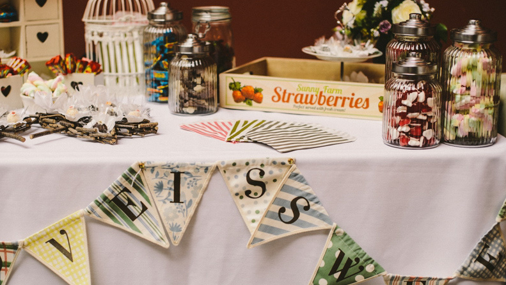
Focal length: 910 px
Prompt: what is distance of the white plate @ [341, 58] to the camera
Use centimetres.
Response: 213.4 centimetres from the camera.

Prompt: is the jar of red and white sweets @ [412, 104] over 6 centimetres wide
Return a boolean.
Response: True

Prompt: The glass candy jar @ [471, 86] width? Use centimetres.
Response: Roughly 11.1 centimetres.

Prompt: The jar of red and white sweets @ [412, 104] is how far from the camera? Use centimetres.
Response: The jar of red and white sweets @ [412, 104] sits about 176.3 centimetres away.

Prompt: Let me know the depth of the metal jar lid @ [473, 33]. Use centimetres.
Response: I'd say 174.2 centimetres.

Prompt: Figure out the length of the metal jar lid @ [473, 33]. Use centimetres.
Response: Approximately 9.0 centimetres.

